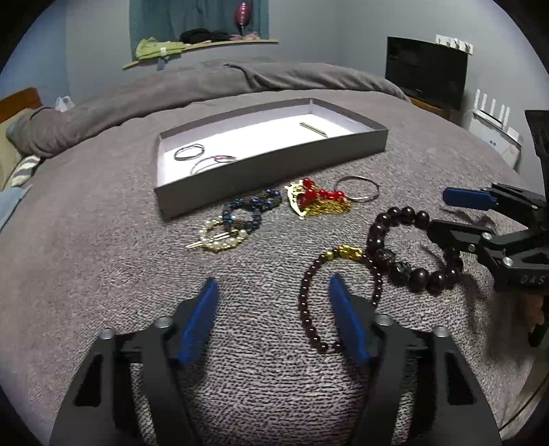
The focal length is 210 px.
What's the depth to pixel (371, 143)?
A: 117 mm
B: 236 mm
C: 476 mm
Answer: B: 236 mm
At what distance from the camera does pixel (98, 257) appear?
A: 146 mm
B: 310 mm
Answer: A: 146 mm
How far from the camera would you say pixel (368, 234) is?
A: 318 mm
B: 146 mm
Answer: B: 146 mm
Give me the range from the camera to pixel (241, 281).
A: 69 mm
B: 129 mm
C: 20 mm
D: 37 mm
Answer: B: 129 mm
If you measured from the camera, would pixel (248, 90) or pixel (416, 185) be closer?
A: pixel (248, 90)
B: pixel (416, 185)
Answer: B: pixel (416, 185)
